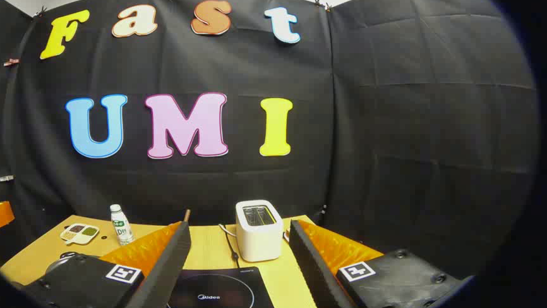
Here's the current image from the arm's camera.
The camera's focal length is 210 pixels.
Q1. Give the depth of the surface at <352, 121> relative to the camera. Report lengths in millimeters. A rough figure will do. Don't use digits.
A1. One thousand thirty-nine millimetres.

Q2. Along the viewing direction, how far away is the surface at <255, 174>, in millimeters? A rough figure will do. Don't use digits.
A2. Nine hundred ninety millimetres.

Q3. How far from the camera would you say the surface at <284, 45> is, in millimeters? A rough figure will do. Don't use digits.
A3. Nine hundred sixty-seven millimetres.

Q4. Does the surface at <318, 7> lie beyond 800 millimetres of the camera? Write 1 for yes and 0 for no.
A4. 1

Q5. Estimate how far from the lens the surface at <338, 26> is. Report lengths in millimeters. A rough figure will do. Don't use digits.
A5. One thousand twenty-seven millimetres.

